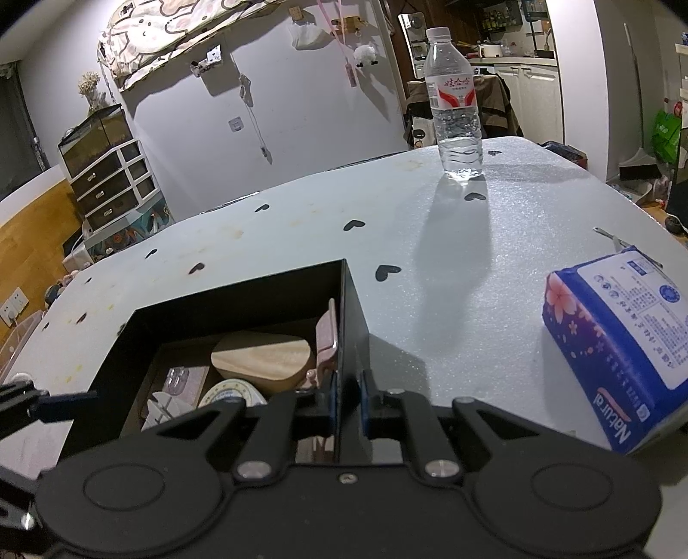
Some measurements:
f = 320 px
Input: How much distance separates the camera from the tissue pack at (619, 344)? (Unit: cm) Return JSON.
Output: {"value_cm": 11.7}
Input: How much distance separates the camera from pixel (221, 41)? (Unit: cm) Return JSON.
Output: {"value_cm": 87.2}
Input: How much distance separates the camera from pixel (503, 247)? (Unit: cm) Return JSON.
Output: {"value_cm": 28.0}
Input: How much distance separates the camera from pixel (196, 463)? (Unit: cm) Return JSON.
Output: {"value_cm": 5.3}
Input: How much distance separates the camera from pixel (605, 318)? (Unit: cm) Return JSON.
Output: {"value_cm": 13.1}
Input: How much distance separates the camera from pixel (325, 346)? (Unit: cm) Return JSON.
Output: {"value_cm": 18.7}
